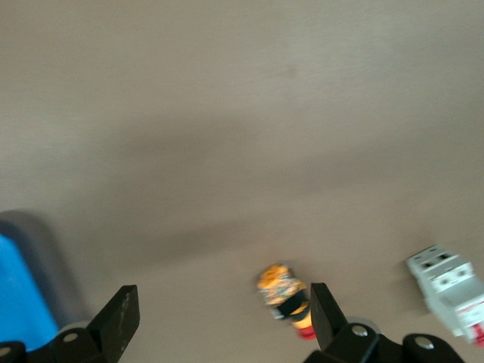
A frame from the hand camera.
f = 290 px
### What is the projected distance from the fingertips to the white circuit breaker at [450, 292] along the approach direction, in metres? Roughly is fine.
About 0.10 m

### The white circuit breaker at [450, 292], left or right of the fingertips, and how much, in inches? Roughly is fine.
8 in to the right

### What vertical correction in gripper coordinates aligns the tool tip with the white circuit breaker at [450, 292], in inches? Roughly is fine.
2 in down

